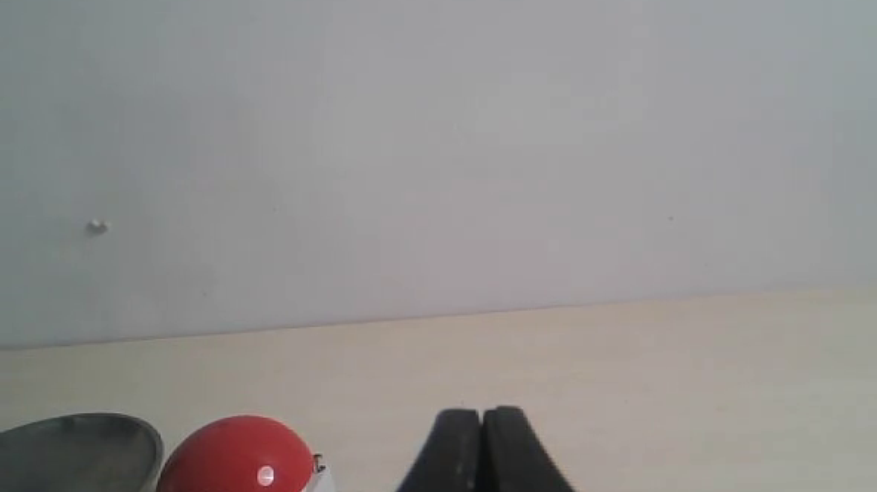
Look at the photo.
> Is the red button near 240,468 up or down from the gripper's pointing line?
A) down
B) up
A) down
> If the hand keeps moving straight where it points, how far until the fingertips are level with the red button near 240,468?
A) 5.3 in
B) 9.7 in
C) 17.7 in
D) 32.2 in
B) 9.7 in
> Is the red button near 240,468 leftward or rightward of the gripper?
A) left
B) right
A) left
